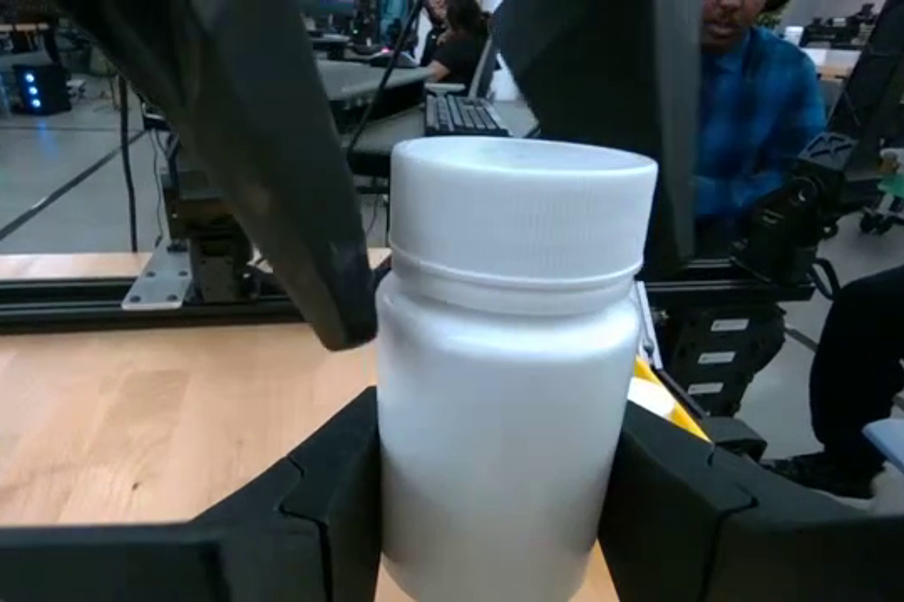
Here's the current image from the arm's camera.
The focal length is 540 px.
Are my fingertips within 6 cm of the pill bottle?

yes

